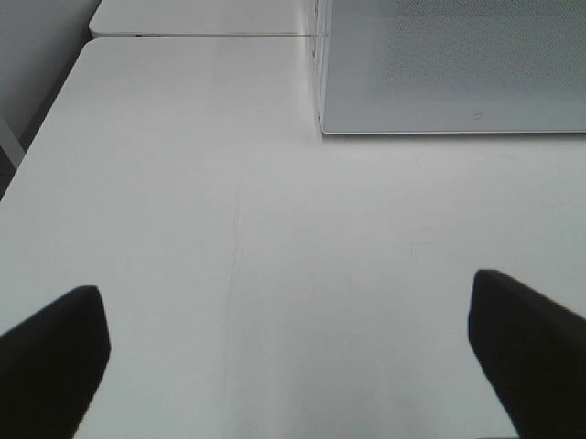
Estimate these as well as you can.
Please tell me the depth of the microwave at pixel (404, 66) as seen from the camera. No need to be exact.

Approx. 47 centimeters.

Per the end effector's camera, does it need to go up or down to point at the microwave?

Up.

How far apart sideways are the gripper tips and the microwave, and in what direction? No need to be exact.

12 centimeters to the right.

